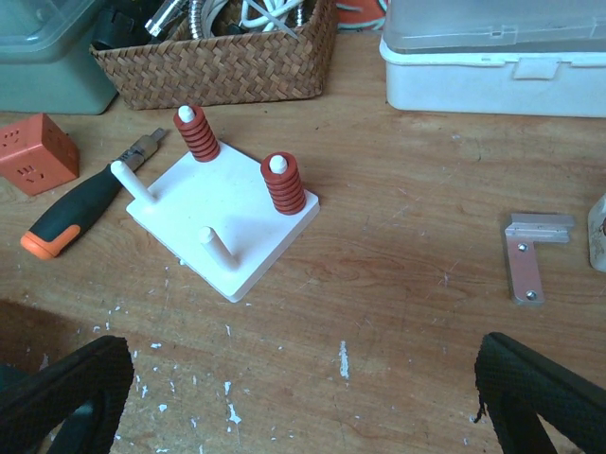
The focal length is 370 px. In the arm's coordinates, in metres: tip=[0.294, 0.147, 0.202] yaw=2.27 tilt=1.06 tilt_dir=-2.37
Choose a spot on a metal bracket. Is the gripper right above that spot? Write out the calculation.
Metal bracket: pixel (530, 255)
Spot straight below the gripper: (345, 424)
Gap right in the picture ~ 0.151 m
Gap up in the picture ~ 0.113 m
Picture right, in the arm's axes = (cos(yaw), sin(yaw)) = (cos(2.27), sin(2.27)) = (-0.644, 0.765)
Picture up, in the arm's axes = (-sin(yaw), cos(yaw)) = (-0.765, -0.644)
Move = gap right * picture right + gap up * picture up = 0.151 * (-0.644, 0.765) + 0.113 * (-0.765, -0.644) = (-0.184, 0.043) m
Goal = tip + move = (0.294, 0.147) + (-0.184, 0.043) = (0.110, 0.190) m
Length of the move = sqrt((-0.184)**2 + 0.043**2) = 0.189 m
Lined up (within 0.02 m)? 0.189 >= 0.02, so no
